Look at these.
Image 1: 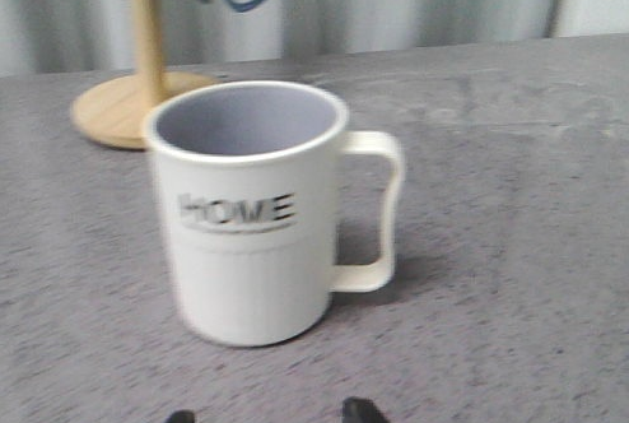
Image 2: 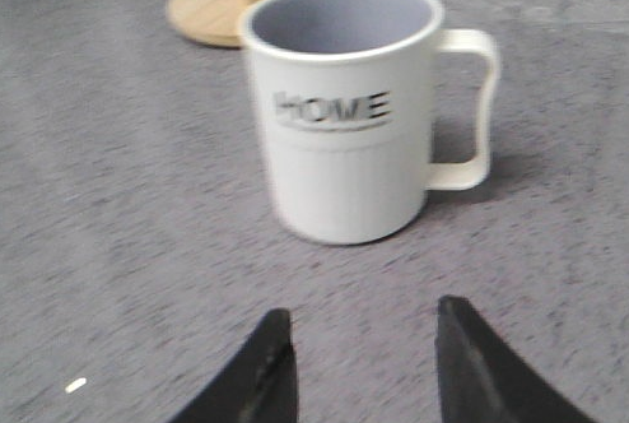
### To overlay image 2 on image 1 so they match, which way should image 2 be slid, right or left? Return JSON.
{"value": "left"}

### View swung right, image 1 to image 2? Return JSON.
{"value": "no"}

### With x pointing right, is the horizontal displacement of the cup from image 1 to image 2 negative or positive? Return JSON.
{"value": "positive"}

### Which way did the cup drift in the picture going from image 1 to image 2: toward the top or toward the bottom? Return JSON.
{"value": "toward the top"}

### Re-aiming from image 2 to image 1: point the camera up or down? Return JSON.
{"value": "up"}

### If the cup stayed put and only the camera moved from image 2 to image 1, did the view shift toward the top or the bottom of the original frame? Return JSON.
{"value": "the top"}

